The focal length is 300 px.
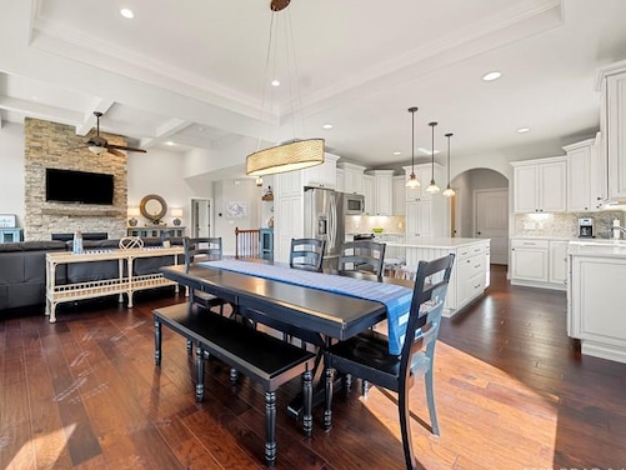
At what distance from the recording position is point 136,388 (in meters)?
2.17

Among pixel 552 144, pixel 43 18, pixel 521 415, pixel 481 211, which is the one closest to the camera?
pixel 521 415

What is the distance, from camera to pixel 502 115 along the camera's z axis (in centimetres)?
438

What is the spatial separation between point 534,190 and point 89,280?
296 inches

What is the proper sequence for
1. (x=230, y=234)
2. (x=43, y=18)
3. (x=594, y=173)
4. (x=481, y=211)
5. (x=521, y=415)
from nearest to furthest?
1. (x=521, y=415)
2. (x=43, y=18)
3. (x=594, y=173)
4. (x=481, y=211)
5. (x=230, y=234)

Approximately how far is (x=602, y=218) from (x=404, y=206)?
11.5 feet

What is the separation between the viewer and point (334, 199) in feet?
18.9

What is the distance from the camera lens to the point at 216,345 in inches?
72.7

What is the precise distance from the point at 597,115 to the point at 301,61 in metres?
4.50

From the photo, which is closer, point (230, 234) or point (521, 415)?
point (521, 415)

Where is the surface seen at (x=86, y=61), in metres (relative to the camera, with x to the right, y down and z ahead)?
(-2.19, -1.68, 2.78)

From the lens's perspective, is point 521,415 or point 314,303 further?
point 521,415

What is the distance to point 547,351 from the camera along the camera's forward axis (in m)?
2.94

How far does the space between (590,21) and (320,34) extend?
209 centimetres

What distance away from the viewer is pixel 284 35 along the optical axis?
2.73 m

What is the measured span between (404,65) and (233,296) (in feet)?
9.45

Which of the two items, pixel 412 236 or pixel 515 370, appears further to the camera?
pixel 412 236

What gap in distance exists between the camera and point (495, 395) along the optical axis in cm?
220

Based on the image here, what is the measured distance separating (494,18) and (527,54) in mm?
509

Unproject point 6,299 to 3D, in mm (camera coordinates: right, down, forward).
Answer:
(-3661, 760, 3508)

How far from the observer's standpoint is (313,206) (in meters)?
5.34

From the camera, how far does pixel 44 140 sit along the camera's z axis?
6.72 meters

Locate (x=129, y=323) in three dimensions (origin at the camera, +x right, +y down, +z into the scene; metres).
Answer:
(-2.15, 1.02, 3.50)
